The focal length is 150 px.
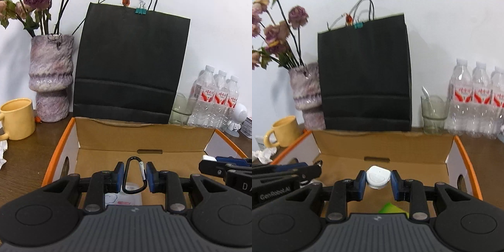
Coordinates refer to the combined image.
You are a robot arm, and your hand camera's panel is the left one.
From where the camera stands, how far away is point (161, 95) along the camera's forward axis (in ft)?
1.139

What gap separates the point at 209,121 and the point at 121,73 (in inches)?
14.46

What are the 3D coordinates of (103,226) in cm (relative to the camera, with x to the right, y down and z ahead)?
(-0.9, 3.9, 4.6)

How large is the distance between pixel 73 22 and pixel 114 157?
410 mm

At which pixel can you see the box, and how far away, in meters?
(136, 136), 0.290 meters

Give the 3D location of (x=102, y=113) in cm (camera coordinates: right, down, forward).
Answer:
(-6.0, -3.1, 36.2)

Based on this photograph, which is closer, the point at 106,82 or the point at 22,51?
the point at 106,82

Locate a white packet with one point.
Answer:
(124, 198)

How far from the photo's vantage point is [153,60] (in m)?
0.313

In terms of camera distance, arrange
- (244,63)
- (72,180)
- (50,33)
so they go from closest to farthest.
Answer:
1. (72,180)
2. (50,33)
3. (244,63)

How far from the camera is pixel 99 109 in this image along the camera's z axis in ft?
1.172

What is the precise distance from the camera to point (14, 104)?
12.03 inches

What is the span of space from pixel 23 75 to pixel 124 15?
40.0cm

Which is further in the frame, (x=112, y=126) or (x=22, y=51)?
(x=22, y=51)

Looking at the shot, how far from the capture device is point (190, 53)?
0.401 metres

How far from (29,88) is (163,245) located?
56.5cm

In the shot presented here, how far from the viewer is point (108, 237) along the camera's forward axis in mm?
40

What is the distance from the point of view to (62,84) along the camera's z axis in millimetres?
336

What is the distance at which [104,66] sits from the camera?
31.6 centimetres
